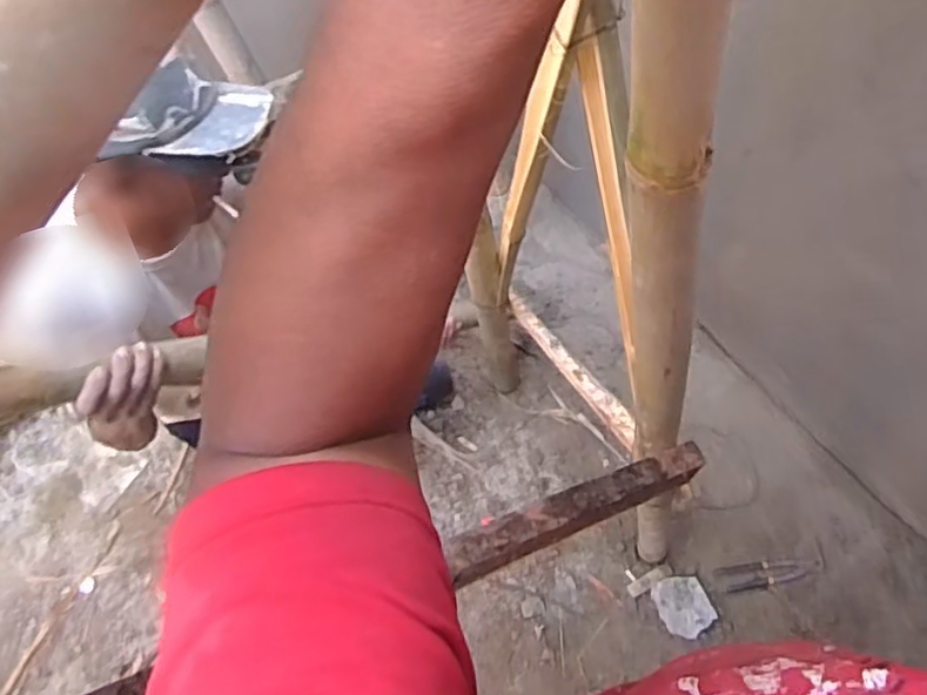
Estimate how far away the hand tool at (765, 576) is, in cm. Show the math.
Edge pixels: (711, 582), (819, 565)
Actual size across the view ~ 22.9 cm
Size in pixels = sqrt((819 - 711)**2 + (582 - 565)**2) = 109 px
Focal length ~ 750 px
Distance = focal length * actual size / size in pixels = 750 * 22.9 / 109 = 157.6 cm
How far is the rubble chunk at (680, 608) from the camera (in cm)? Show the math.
Edge pixels: (662, 579), (696, 639)
Actual size across the view ~ 14.1 cm
Size in pixels = sqrt((696 - 662)**2 + (639 - 579)**2) = 69 px
Distance = focal length * actual size / size in pixels = 750 * 14.1 / 69 = 153.3 cm
